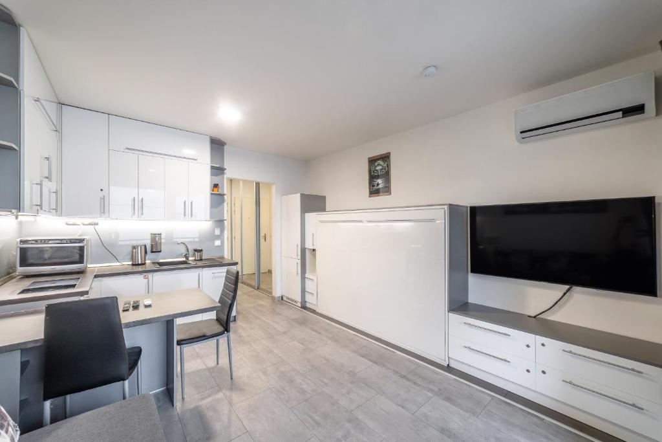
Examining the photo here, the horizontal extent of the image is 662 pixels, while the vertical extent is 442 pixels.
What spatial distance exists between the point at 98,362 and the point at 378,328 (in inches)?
106

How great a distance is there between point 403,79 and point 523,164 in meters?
1.45

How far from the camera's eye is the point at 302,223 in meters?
4.55

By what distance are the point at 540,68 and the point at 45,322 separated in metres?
3.79

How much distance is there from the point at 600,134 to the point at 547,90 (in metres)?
0.61

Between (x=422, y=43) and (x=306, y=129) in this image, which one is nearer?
(x=422, y=43)

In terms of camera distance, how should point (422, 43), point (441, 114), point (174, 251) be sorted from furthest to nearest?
point (174, 251)
point (441, 114)
point (422, 43)

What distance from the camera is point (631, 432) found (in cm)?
174

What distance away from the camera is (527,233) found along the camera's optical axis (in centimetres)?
236

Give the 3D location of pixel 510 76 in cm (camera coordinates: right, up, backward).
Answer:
(156, 125, -226)

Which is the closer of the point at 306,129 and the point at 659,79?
the point at 659,79

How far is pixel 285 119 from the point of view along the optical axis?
126 inches

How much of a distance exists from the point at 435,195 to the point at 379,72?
166 cm

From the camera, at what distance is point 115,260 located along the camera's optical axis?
3.40 m

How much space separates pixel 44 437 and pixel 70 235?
2.99 m

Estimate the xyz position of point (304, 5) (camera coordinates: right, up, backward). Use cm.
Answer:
(-16, 128, -155)

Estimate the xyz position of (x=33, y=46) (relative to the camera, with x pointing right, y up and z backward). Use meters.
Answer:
(-2.13, 1.25, -1.86)

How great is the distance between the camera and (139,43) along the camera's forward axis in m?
1.86

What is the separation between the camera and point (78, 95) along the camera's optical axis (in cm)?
263

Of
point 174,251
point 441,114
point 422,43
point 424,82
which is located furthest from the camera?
point 174,251

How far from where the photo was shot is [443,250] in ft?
8.61

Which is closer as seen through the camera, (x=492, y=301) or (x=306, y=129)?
(x=492, y=301)

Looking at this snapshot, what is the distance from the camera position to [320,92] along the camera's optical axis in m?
2.55
